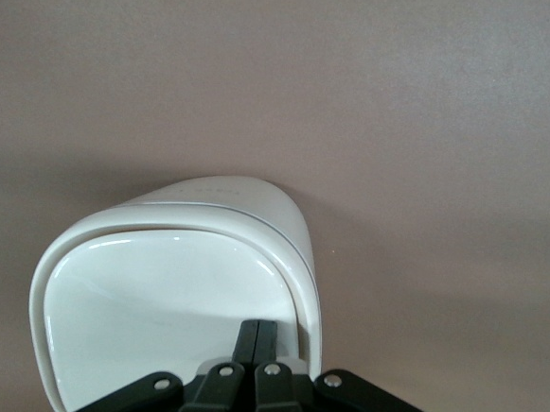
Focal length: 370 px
The lid at x=159, y=303 and the point at x=512, y=309: which is further from the camera? the point at x=512, y=309
Checking: how far is the lid at x=159, y=303 from the point at x=294, y=392? No need to be exact. 7 centimeters
How far off is the point at x=93, y=7 from whoever took this picture? No need to be exact. 24 centimeters
